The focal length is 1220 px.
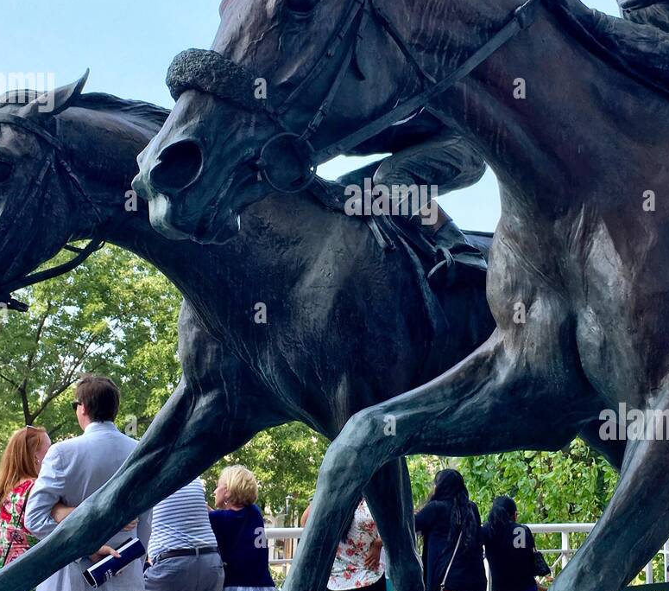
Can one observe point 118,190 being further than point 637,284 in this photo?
Yes

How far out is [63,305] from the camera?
26.4 metres

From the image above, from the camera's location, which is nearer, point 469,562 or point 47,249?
point 47,249

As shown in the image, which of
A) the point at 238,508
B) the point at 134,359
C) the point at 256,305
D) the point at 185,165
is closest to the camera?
the point at 185,165

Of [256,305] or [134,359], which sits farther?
[134,359]

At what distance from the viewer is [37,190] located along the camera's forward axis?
4555 mm

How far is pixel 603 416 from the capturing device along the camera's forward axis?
3.29 metres

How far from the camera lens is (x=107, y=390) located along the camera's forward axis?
19.8 feet

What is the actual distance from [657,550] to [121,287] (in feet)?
77.4

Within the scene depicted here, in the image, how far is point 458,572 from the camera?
8.17 m

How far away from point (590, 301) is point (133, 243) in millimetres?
2097

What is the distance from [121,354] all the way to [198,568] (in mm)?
20078

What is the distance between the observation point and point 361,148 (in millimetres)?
3857

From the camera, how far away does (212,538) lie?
257 inches

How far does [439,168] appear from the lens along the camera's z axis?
13.9ft

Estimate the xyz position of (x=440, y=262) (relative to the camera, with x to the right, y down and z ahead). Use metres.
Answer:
(0.40, -0.12, 4.56)

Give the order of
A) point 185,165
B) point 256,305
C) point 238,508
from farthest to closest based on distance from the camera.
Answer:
point 238,508 > point 256,305 > point 185,165

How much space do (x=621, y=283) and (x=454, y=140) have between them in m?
1.28

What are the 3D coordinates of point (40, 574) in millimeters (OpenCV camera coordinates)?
(-974, 921, 4137)

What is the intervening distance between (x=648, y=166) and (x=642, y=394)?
62 centimetres

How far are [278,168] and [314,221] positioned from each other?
162 cm

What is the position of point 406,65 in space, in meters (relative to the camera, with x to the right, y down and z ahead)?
(0.18, -0.58, 3.03)

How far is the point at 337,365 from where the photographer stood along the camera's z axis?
4.29m
